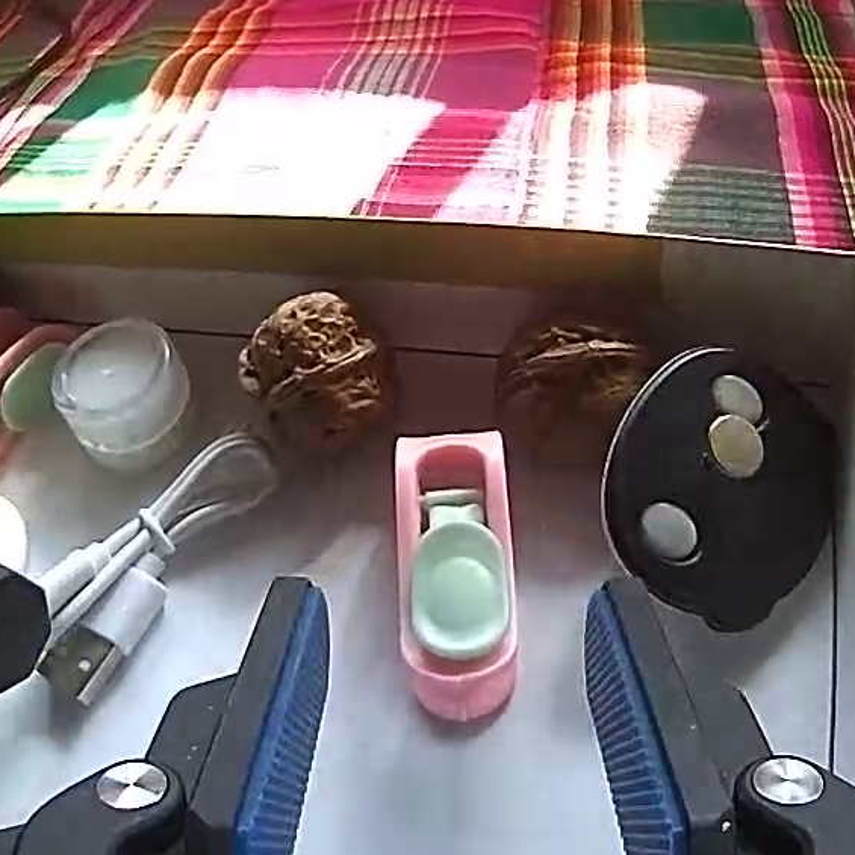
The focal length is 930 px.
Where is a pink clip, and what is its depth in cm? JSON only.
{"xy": [457, 598], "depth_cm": 13.5}
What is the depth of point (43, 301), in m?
0.208
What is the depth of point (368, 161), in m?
0.245
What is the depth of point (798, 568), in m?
0.144
